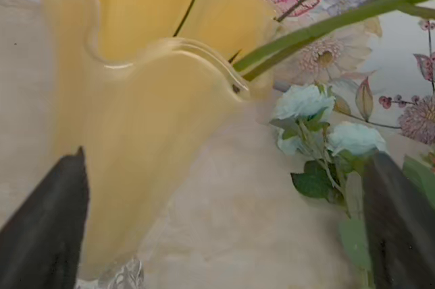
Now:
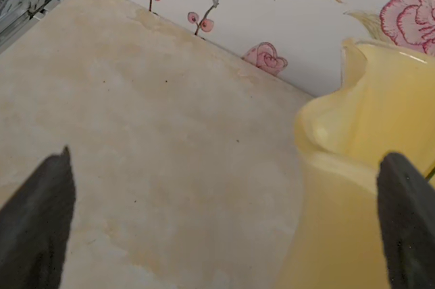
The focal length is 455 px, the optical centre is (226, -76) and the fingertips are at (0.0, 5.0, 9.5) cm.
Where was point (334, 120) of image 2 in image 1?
out of view
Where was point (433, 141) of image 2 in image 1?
[179, 4]
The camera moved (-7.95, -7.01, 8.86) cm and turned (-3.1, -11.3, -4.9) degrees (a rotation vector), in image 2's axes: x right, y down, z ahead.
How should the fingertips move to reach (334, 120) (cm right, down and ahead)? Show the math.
Match in image 1: out of view, so can't triangulate
Depth ≈ 17.9 cm
Right of the camera ≈ 4.2 cm
Down from the camera ≈ 7.3 cm
Offset = (right, down, depth) - fingertips = (4.2, 7.3, 17.9) - (0.0, 5.0, 9.5) = (4.2, 2.3, 8.4) cm
Between the fingers? no
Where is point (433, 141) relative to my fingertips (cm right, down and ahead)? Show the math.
Match in image 1: (179, 4)
Lens distortion: small
With the camera's turn undone = (179, 4) rotated by (3.1, 11.3, 4.9) degrees = (263, -22)
Disparity in x = 263 - 433 = -170 px
Pixels from centre = 263 - 226 = 37 px
Depth = (focal length * move right - pixels from centre * move ahead) / disparity = (455 * (-7.95) - 37 * 8.86) / (-170) = (-3617.25 - 327.82) / (-170) = -3945.07 / (-170) = 23.2 cm
Right of the camera ≈ 10.6 cm
Down from the camera ≈ 10.4 cm
Offset = (right, down, depth) - fingertips = (10.6, 10.4, 23.2) - (0.0, 5.0, 9.5) = (10.6, 5.4, 13.7) cm
Between the fingers? no
